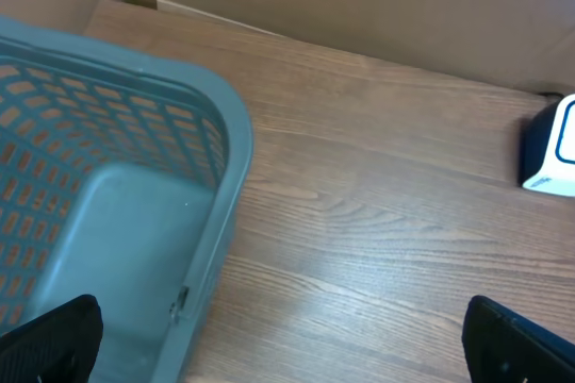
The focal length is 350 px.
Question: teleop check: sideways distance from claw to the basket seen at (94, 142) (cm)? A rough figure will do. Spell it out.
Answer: left: twenty-three centimetres

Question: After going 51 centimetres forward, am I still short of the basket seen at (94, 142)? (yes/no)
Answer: no

